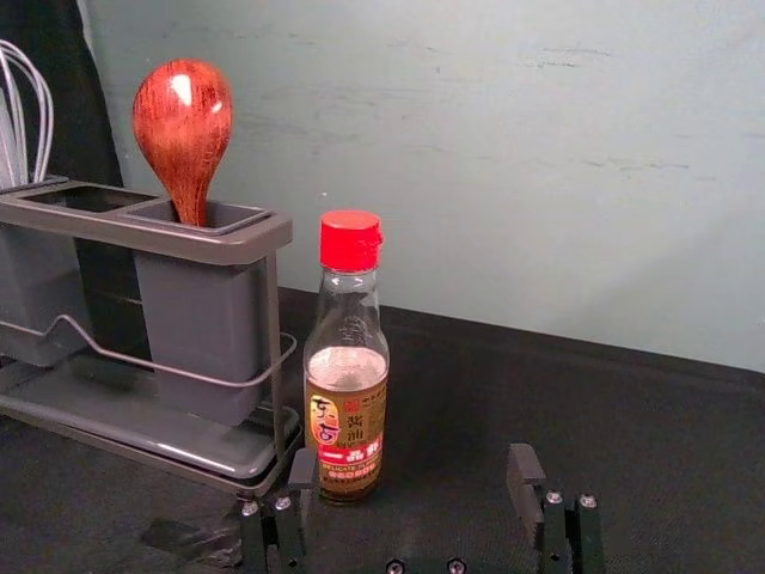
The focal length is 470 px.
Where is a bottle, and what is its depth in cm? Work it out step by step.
Location: (347, 358)
Edges: (304, 356), (389, 356)
Size in pixels = 389 - 304 = 85 px
Physical size ~ 4.5 cm
Depth = focal length * physical size / size in pixels = 470 * 4.5 / 85 = 24.9 cm
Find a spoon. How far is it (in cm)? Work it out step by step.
Location: (182, 104)
Edges: (138, 142), (227, 142)
Size in pixels = 227 - 138 = 89 px
Physical size ~ 4.7 cm
Depth = focal length * physical size / size in pixels = 470 * 4.7 / 89 = 24.8 cm
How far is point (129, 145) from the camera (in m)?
0.886
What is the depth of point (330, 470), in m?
0.268
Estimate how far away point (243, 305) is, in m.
0.243
